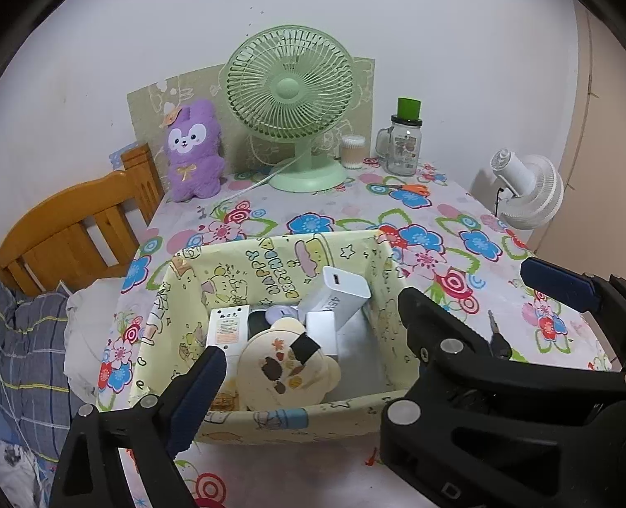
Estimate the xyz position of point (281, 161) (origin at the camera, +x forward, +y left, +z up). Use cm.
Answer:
(57.1, 7.3, 21.8)

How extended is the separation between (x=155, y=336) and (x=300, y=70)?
15.24 inches

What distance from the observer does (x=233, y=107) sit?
36.8 centimetres

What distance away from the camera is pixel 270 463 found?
0.157 metres

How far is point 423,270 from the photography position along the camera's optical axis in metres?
0.321

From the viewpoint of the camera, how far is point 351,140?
0.554 metres

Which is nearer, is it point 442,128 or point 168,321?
point 168,321

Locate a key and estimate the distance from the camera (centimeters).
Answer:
(498, 341), 22.5 centimeters

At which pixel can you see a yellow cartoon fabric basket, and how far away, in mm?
(276, 258), 231 mm

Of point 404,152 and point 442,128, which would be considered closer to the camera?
point 404,152

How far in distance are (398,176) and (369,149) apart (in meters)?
0.145

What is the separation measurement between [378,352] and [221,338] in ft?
0.504

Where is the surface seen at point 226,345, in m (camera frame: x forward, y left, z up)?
(0.217, 0.082, -0.084)

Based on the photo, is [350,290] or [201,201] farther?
[201,201]

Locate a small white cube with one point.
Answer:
[320,330]

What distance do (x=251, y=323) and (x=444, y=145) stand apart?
2.519ft

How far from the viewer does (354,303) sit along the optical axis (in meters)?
0.221

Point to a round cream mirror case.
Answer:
(285, 374)

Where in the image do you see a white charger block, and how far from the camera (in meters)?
(339,295), 0.211 meters

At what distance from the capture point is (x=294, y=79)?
32.1 cm

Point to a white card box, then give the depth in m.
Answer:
(227, 325), 0.236 m

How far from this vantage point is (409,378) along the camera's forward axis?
16.7 centimetres

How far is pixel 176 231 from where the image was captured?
0.422 m
